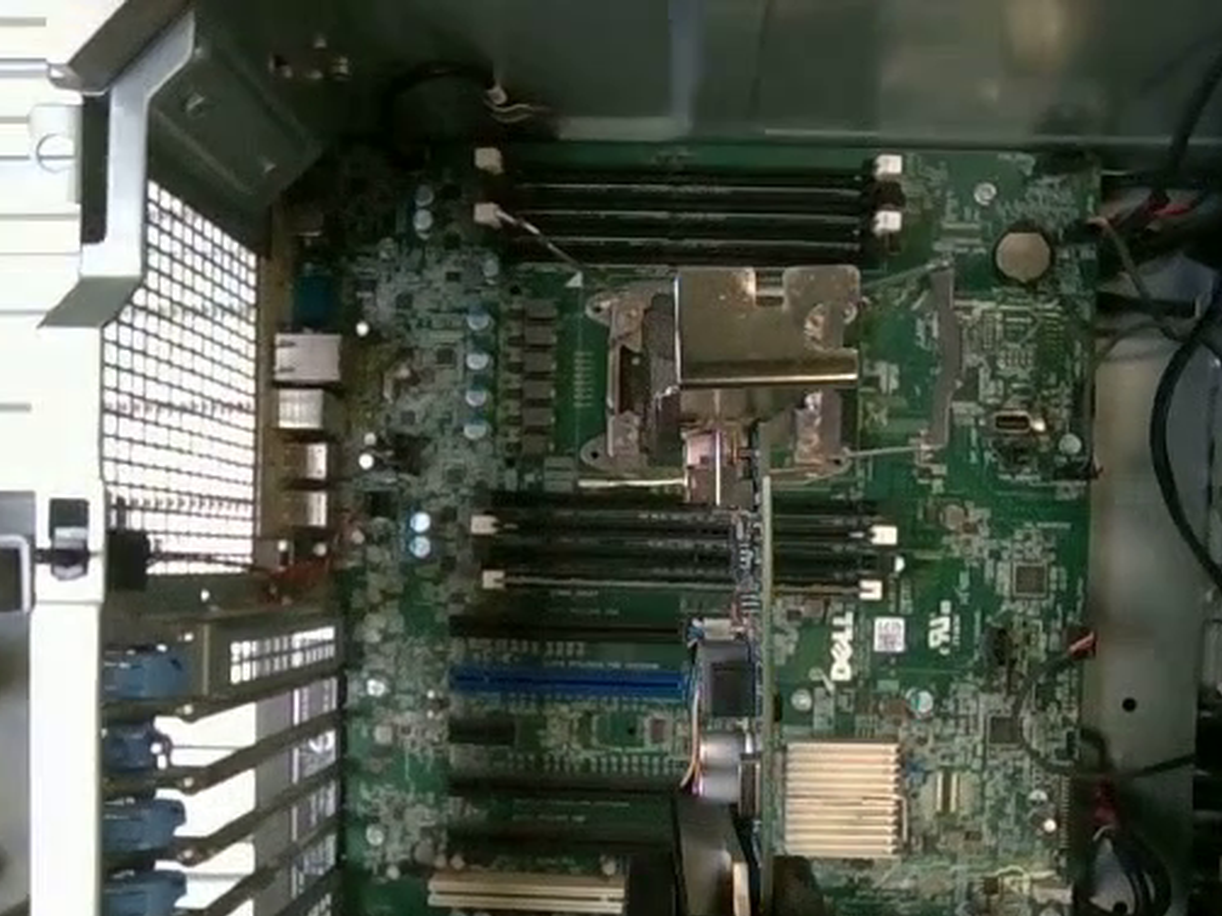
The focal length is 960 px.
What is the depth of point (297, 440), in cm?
35.5
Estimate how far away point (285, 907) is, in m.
0.323
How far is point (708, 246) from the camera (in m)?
0.361
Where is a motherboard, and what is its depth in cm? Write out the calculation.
Location: (591, 499)
Edge pixels: (344, 556), (1085, 541)
Size in the image = √((1085 − 344)² + (556 − 541)²) = 741 px
Physical size ≈ 28.4 cm
Distance = focal length × physical size / size in the image = 960 × 28.4 / 741 = 36.8 cm
